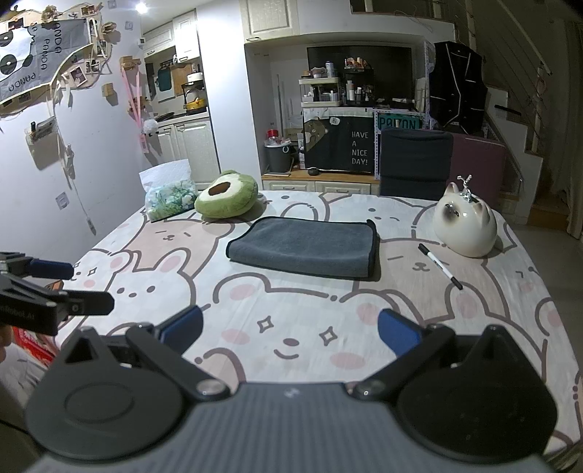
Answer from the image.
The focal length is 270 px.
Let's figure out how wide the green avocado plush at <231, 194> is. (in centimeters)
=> Something like 16.1 cm.
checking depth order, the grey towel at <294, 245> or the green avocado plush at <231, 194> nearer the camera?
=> The grey towel is closer to the camera.
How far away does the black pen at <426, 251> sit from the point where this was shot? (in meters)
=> 0.518 m or so.
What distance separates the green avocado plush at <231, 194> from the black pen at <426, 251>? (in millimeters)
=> approx 479 mm
